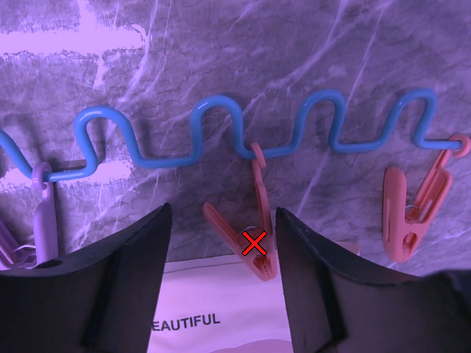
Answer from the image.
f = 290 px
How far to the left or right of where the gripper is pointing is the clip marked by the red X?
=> 17 mm to the right
